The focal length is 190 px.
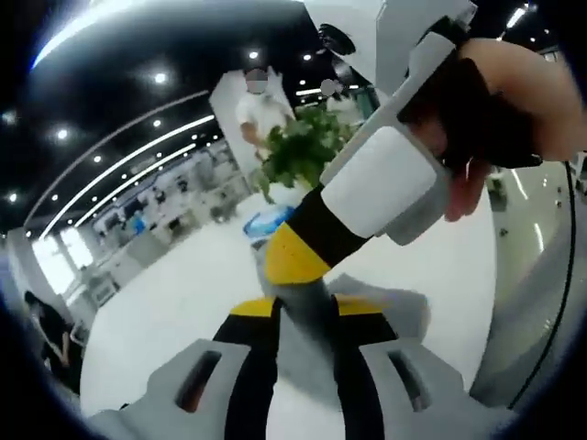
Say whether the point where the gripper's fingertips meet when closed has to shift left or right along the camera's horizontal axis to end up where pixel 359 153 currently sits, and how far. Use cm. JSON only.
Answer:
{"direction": "right", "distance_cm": 1.7}

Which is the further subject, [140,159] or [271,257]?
[140,159]

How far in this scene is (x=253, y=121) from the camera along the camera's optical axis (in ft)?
4.643

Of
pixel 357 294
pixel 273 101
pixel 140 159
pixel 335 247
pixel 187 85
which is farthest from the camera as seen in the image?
pixel 140 159

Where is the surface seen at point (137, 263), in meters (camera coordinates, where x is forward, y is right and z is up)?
(0.956, -1.130, -0.344)

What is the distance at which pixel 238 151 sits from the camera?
3.761m

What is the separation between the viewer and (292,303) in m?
0.097

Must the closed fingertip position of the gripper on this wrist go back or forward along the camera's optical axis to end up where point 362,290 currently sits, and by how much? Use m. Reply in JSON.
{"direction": "forward", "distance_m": 0.151}

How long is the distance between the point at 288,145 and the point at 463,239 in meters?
0.522

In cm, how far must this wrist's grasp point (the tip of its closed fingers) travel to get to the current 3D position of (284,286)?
3.0

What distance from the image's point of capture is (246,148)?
3590 millimetres

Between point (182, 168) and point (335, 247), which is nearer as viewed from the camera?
point (335, 247)

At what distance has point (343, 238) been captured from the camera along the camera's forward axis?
0.062m

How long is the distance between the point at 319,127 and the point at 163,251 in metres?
1.582

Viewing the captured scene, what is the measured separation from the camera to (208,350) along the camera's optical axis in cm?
5.3

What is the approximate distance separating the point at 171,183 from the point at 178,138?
117.6 centimetres

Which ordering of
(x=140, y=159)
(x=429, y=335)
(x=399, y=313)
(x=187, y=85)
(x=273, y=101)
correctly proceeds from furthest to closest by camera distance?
(x=140, y=159), (x=187, y=85), (x=273, y=101), (x=399, y=313), (x=429, y=335)

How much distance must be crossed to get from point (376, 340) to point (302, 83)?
5191mm

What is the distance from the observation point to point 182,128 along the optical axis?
3987 mm

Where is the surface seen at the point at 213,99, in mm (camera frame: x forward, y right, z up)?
(3521, -1975, 2574)

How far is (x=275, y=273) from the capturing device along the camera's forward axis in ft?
0.279

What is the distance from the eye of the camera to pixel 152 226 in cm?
229.6

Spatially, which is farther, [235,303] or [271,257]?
[235,303]

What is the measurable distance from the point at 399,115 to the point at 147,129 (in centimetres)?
495.2

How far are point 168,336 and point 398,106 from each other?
20.38 inches

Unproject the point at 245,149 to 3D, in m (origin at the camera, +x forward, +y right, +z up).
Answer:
(3.613, -1.101, 1.265)

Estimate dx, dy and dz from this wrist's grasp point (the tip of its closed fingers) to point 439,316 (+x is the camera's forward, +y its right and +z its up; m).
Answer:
(0.047, 0.176, -0.078)
